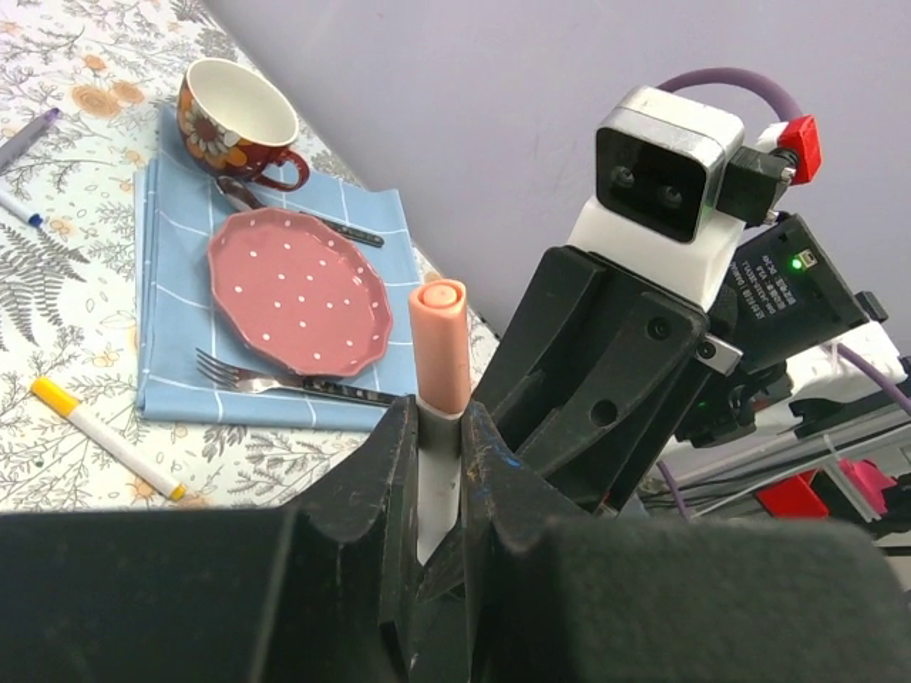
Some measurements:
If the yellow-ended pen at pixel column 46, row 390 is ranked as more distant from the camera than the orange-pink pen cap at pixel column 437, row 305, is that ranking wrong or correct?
Correct
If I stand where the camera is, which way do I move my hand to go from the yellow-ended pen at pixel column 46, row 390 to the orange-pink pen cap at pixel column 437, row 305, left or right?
Right
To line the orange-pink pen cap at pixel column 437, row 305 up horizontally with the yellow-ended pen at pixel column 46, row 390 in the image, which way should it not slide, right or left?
Right
